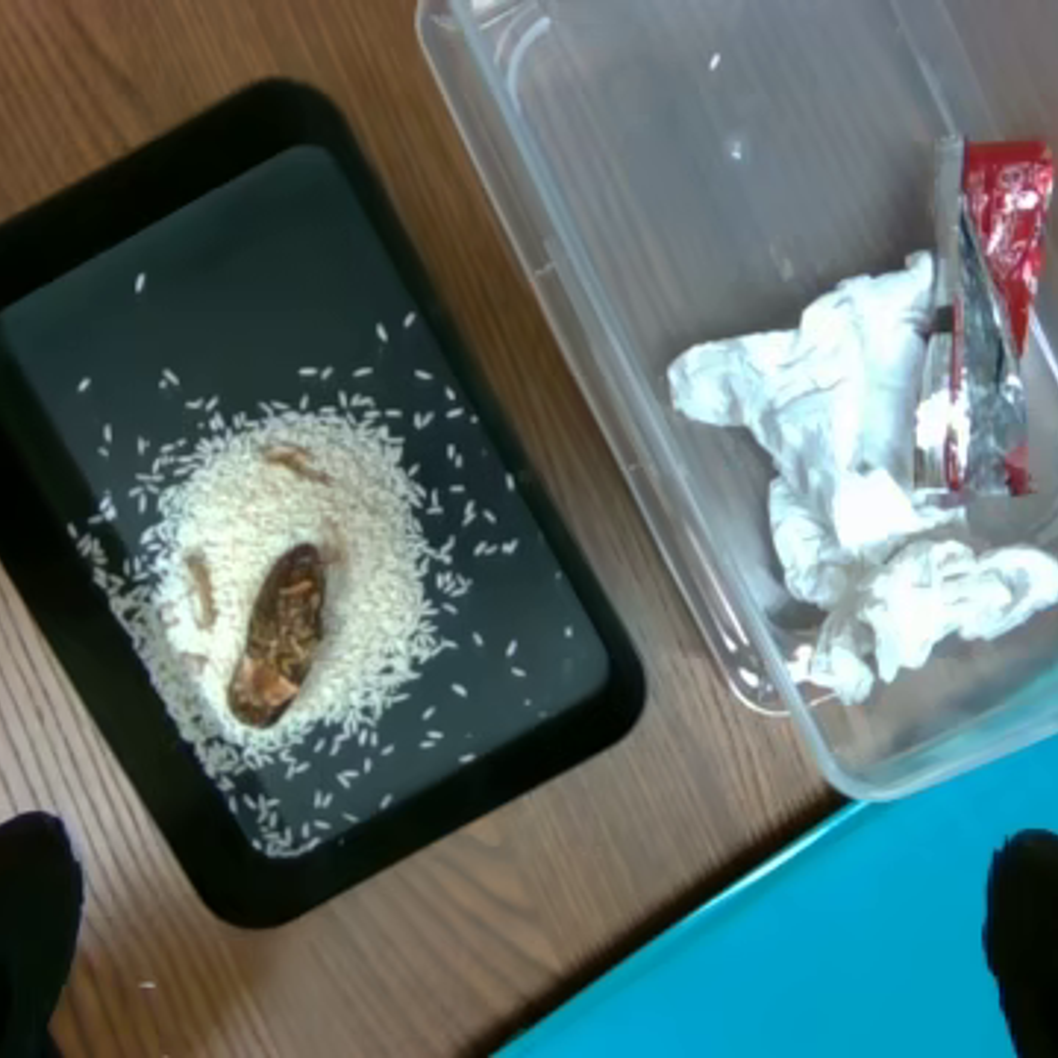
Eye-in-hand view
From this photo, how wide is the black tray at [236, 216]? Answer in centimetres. It measures about 19.0 centimetres.
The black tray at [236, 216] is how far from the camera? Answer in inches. Approximately 14.5 inches.
